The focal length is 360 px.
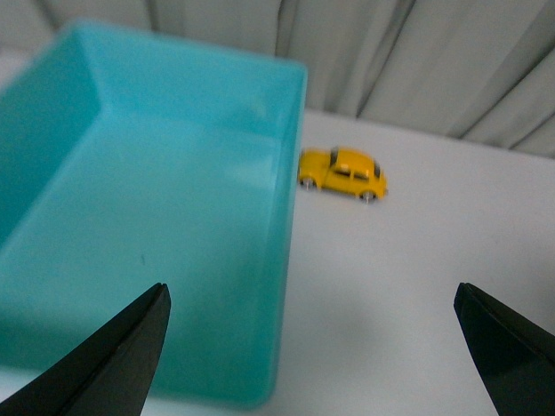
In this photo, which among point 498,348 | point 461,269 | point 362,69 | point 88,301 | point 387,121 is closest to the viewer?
point 498,348

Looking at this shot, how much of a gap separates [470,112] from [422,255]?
0.225 meters

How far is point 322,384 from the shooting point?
0.283 meters

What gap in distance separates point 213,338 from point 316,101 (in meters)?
0.340

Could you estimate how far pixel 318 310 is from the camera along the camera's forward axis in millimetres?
321

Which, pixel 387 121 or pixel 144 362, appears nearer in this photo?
pixel 144 362

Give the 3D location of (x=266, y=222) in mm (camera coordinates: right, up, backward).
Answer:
(-12, -15, -368)

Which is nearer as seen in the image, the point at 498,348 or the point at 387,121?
the point at 498,348

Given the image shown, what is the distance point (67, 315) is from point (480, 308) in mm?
295

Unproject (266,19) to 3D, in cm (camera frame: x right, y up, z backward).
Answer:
(-1.2, 20.9, -39.2)

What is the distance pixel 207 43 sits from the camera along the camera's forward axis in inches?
16.99

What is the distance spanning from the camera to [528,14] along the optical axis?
35.6cm

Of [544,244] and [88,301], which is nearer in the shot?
[88,301]

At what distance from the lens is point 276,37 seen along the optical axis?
1.340 feet

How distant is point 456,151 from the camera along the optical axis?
1.633 ft

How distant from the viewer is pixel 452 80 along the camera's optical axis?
428mm

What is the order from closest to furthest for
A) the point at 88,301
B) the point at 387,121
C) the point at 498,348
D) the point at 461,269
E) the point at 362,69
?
1. the point at 498,348
2. the point at 88,301
3. the point at 461,269
4. the point at 362,69
5. the point at 387,121

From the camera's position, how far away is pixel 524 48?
39.3cm

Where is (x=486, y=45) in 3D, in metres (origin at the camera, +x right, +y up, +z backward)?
(0.228, 0.177, -0.386)

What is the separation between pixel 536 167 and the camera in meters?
0.507

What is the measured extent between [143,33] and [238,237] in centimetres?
28.1

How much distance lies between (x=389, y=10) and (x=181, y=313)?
1.201 feet

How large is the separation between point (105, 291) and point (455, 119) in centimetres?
46.7
